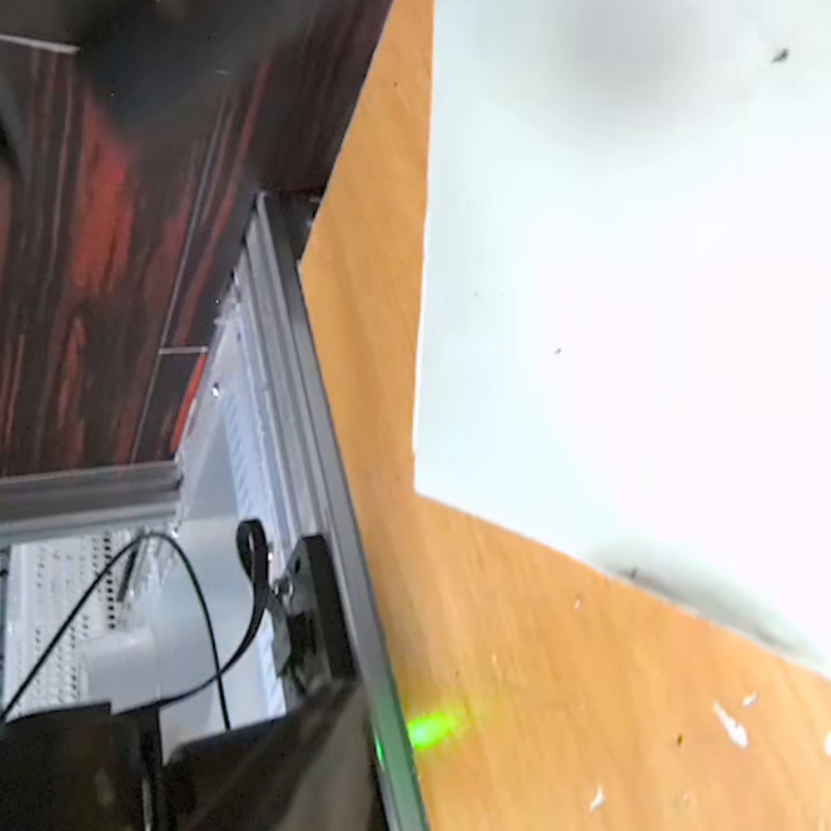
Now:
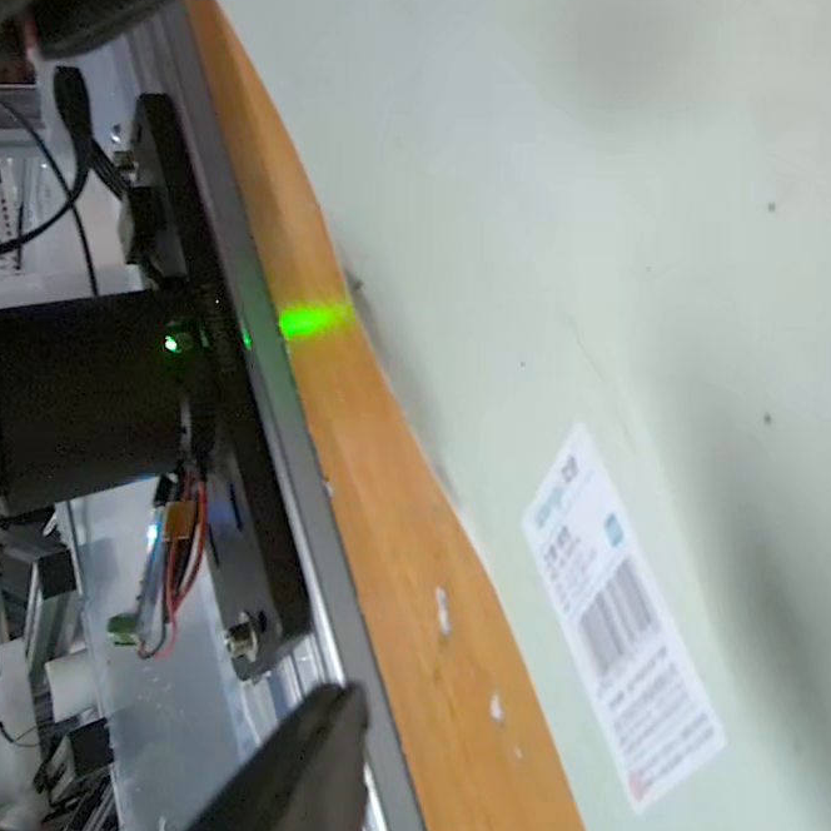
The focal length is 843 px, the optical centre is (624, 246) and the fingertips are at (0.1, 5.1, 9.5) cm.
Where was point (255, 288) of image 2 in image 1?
[388, 700]
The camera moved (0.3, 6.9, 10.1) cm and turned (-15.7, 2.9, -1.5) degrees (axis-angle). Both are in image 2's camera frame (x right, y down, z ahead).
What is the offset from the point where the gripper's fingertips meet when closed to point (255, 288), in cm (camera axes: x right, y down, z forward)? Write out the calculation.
In image 1: (388, 700)
Lens distortion: small, but non-square pixels can throw off triangulation
Depth by eye ~ 28.7 cm
Right of the camera = (x - centre x) * depth / focal length = (255 - 624) * 28.7 / 843 = -12.6 cm
Down from the camera = (y - centre y) * depth / focal length = (288 - 246) * 28.7 / 843 = 1.4 cm
Offset = (right, down, depth) - fingertips = (-12.6, 1.4, 28.7) - (0.1, 5.1, 9.5) = (-12.7, -3.7, 19.2) cm
Would the fingertips close on that exact spot? no
